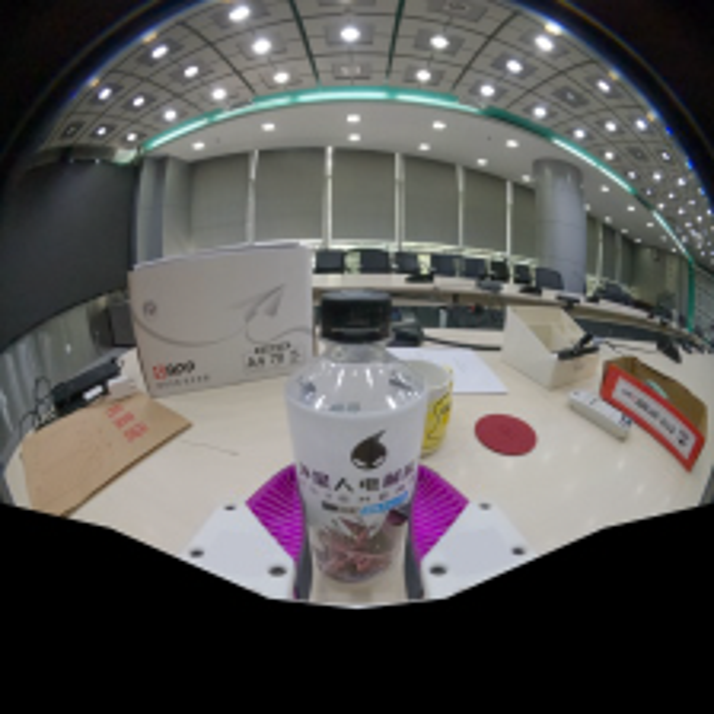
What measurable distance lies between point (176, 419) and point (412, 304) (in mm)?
1625

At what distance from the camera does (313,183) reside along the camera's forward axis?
14.012 ft

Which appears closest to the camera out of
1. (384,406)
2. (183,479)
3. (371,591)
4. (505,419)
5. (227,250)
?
(384,406)

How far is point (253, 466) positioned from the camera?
26.8cm

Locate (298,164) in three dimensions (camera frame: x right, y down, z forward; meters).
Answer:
(-1.099, -3.464, 4.075)

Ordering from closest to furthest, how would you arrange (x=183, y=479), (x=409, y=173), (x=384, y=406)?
1. (x=384, y=406)
2. (x=183, y=479)
3. (x=409, y=173)

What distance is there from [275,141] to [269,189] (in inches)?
37.51

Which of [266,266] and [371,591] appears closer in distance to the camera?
[371,591]

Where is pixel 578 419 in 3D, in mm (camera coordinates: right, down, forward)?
(351, 102, 329)

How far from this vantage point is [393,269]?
484.9 centimetres

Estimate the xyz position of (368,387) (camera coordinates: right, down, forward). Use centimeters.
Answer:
(0.3, 1.1, 9.3)

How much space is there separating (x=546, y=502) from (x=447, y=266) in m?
5.17

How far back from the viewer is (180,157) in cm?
304.1

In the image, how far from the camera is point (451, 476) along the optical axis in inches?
10.16

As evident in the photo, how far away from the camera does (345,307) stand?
3.71 inches

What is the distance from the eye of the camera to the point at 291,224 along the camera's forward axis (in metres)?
4.49

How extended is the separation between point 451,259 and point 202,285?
5.12 m

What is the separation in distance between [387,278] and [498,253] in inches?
178.43

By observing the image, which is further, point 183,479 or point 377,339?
point 183,479

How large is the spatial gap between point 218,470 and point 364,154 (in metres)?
5.55

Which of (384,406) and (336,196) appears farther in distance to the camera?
(336,196)

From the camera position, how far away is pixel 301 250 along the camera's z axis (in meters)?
0.42

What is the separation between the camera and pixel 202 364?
0.41m
